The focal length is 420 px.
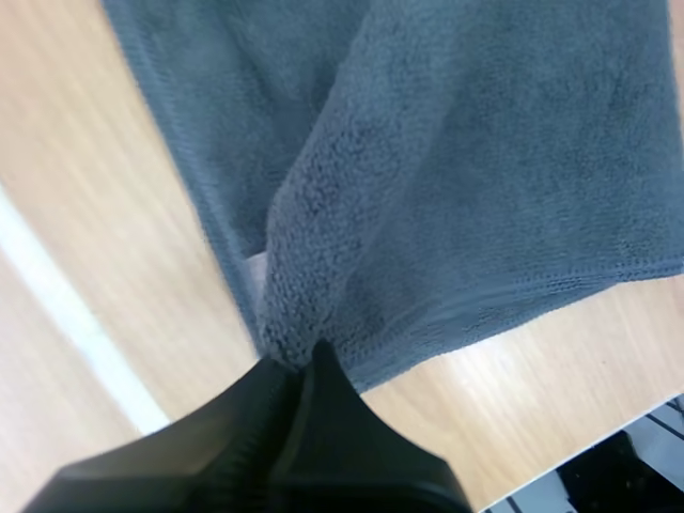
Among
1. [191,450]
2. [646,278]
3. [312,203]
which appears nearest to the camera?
[191,450]

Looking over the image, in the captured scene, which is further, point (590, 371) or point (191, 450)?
point (590, 371)

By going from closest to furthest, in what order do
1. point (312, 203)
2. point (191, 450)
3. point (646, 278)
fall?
1. point (191, 450)
2. point (312, 203)
3. point (646, 278)

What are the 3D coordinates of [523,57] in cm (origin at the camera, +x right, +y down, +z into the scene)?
(7.1, -8.1, 16.8)

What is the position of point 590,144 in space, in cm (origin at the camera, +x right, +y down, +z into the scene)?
(10.4, -4.8, 17.9)

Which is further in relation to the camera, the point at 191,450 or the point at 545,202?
the point at 545,202

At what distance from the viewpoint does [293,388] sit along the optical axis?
101 mm

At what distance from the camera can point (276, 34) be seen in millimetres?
156

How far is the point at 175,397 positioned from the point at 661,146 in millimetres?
233

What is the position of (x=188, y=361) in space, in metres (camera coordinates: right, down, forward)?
(-0.065, 0.043, 0.168)

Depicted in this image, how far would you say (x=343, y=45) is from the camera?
15.7cm

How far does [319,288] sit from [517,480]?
145mm

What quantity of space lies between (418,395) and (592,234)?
0.343 feet

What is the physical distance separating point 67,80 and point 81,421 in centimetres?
13.2

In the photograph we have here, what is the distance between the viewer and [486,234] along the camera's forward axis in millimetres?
177

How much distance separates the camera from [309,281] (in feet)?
0.438

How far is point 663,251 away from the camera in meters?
0.184

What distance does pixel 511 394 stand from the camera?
0.188m

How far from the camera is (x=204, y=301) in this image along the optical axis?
166 mm

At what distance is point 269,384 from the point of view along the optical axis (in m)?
0.093

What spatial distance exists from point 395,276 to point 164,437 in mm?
114

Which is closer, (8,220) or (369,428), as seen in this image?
(369,428)

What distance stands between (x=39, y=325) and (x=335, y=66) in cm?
15.2
